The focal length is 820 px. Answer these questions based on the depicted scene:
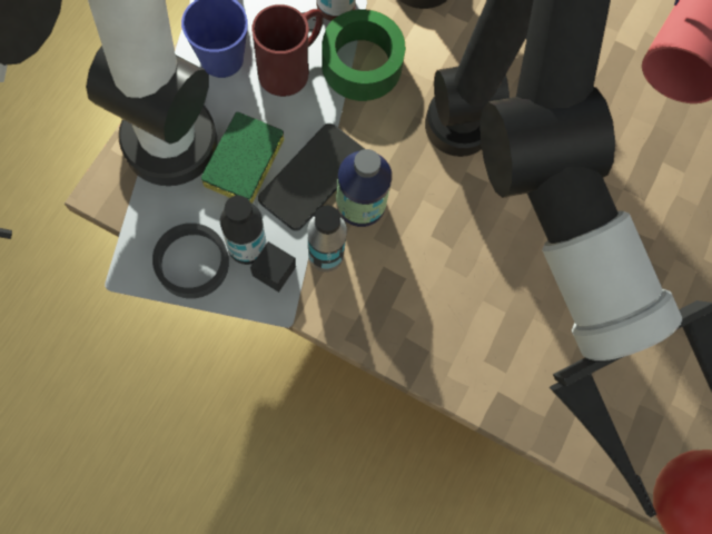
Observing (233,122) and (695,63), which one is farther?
(233,122)

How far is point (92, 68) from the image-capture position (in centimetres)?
89.2

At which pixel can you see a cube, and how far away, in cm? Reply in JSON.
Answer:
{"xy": [273, 266], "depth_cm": 99.2}

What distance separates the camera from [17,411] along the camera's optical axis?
1564 millimetres

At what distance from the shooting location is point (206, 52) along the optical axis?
3.366 ft

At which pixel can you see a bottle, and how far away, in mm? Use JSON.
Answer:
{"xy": [326, 239], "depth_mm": 931}

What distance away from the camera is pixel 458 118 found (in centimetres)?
99.7

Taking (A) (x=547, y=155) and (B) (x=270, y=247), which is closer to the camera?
(A) (x=547, y=155)

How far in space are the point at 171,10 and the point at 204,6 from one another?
841 mm

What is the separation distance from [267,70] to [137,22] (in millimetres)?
289

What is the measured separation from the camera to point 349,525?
1534 millimetres

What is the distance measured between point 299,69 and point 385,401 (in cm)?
76.6

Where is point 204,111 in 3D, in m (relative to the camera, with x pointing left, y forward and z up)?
(0.195, 1.052, 0.199)

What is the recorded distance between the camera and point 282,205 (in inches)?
41.28

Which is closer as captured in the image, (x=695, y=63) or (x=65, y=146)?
(x=695, y=63)

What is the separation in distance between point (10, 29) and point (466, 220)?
1.974ft

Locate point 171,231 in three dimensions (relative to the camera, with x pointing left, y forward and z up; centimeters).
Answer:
(22.8, 101.5, 4.3)

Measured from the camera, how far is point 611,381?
3.325ft

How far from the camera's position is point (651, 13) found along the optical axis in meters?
1.17
